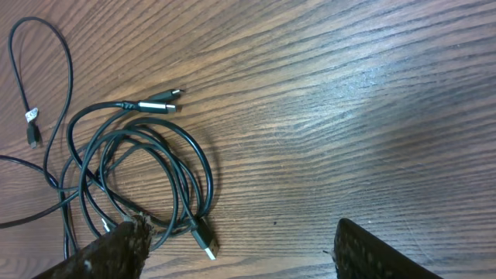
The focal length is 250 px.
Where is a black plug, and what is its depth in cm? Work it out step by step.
Position in the image: (33, 132)
Endpoints: (32, 121), (35, 147)
Size in pixels = √((35 − 32)² + (147 − 121)²) = 26 px
Real size ≈ 3.3 cm
Distance from the camera = focal length × real size / size in pixels = 250 × 3.3 / 26 = 31.7 cm
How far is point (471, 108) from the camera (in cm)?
12.6
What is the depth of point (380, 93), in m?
0.143
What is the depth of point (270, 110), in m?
0.174
